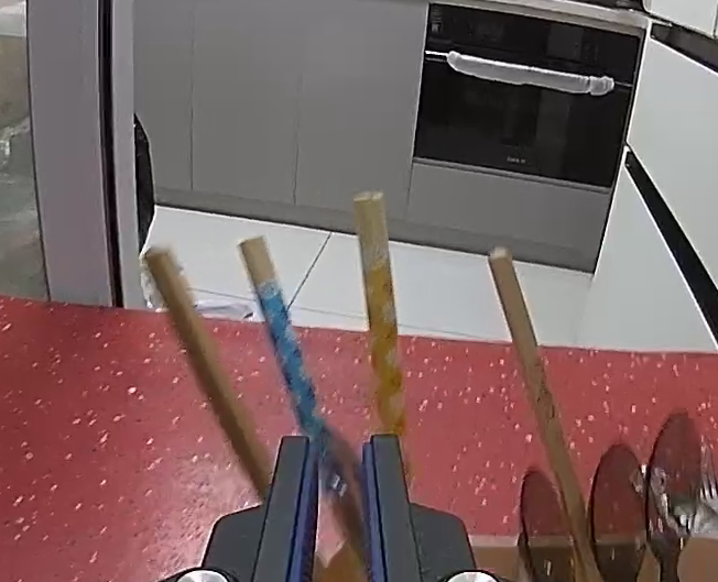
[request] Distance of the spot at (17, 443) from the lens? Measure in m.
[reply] 0.40
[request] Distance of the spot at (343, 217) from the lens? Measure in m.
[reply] 2.07
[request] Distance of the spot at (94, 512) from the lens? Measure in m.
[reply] 0.36
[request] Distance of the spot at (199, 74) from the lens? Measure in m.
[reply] 1.95
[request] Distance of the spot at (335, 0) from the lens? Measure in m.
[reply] 1.78
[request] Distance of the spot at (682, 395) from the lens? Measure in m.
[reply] 0.51
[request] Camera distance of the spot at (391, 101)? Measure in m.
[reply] 1.88
